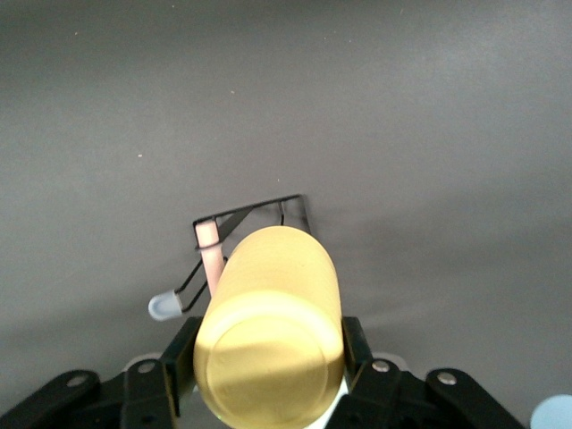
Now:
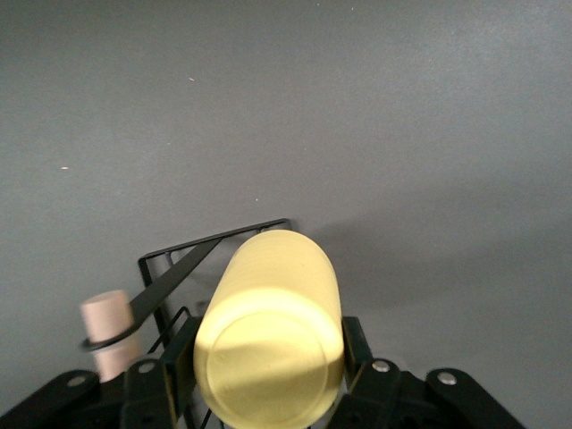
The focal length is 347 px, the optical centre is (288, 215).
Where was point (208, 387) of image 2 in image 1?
moved
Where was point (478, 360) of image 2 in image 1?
[443, 304]
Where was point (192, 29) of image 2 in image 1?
[233, 55]
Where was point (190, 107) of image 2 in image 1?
[231, 112]
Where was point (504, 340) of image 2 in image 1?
[463, 289]
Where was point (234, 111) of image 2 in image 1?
[263, 115]
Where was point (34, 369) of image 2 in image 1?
[115, 302]
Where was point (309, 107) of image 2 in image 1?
[318, 112]
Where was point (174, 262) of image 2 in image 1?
[218, 225]
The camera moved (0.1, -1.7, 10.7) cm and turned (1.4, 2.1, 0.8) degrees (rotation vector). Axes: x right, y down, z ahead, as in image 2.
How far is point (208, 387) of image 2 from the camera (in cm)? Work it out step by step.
In image 1: it moved, so can't triangulate
Estimated depth: about 12.9 cm
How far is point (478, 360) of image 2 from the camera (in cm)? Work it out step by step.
In image 1: (443, 304)
Lens distortion: small
Corrected for the turn = (443, 304) rotated by (-1.4, -2.1, -0.8) degrees = (430, 310)
Shift in y = 310 - 360 = -50 px
Pixels from centre = 310 - 215 = 95 px
Depth = (focal length * move down - pixels from centre * move ahead) / shift = (347 * (-1.7) - 95 * 10.7) / (-50) = (-589.9 - 1016.5) / (-50) = -1606.4 / (-50) = 32.1 cm
